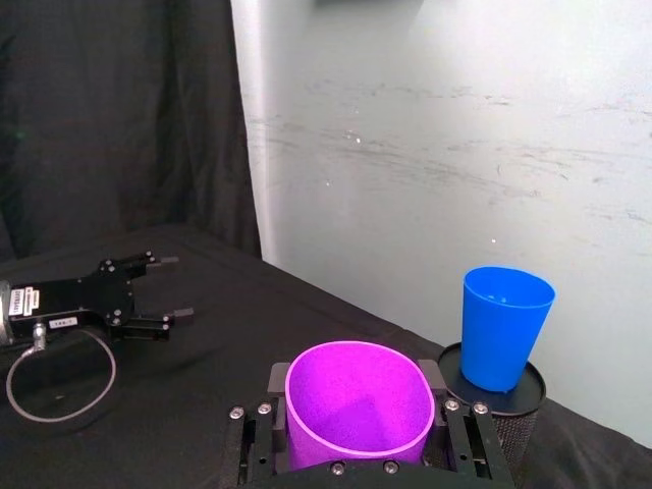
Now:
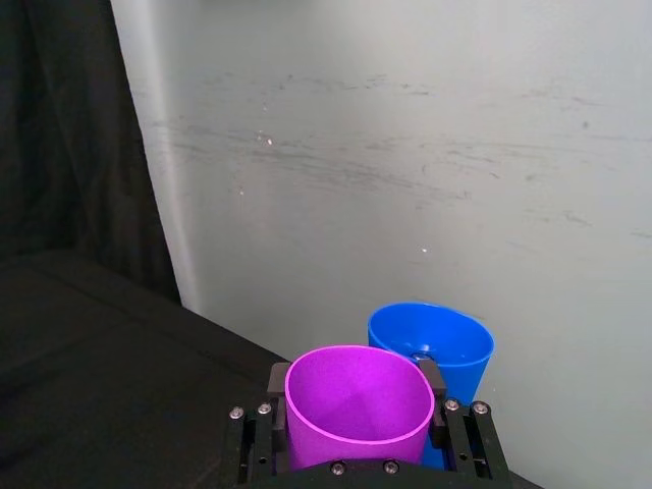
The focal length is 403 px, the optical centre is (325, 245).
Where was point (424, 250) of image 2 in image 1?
[493, 240]
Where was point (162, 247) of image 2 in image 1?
[253, 227]
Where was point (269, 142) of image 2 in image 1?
[358, 140]
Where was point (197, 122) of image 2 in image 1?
[292, 121]
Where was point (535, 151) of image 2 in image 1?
[603, 157]
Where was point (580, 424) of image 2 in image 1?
[631, 404]
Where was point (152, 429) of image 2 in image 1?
[285, 353]
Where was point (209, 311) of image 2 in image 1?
hidden
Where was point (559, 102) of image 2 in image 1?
[629, 115]
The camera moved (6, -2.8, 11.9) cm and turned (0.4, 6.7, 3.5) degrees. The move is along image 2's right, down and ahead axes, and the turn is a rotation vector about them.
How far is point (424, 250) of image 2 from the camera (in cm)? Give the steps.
In image 1: (493, 240)
Lens distortion: small
Without the rotation = (493, 240) rotated by (-0.4, -6.7, -3.5) degrees = (440, 235)
Shift in x = 440 - 424 = 16 px
Pixels from centre = 440 - 325 = 115 px
Depth = (focal length * move right - pixels from centre * move ahead) / shift = (403 * 6 - 115 * 11.9) / 16 = (2418 - 1368.5) / 16 = 1049.5 / 16 = 65.6 cm
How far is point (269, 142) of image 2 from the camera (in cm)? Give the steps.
In image 1: (358, 140)
Lens distortion: small
Without the rotation = (358, 140) rotated by (-0.4, -6.7, -3.5) degrees = (304, 143)
Shift in x = 304 - 269 = 35 px
Pixels from centre = 304 - 325 = -21 px
Depth = (focal length * move right - pixels from centre * move ahead) / shift = (403 * 6 - (-21) * 11.9) / 35 = (2418 - (-249.9)) / 35 = 2667.9 / 35 = 76.2 cm
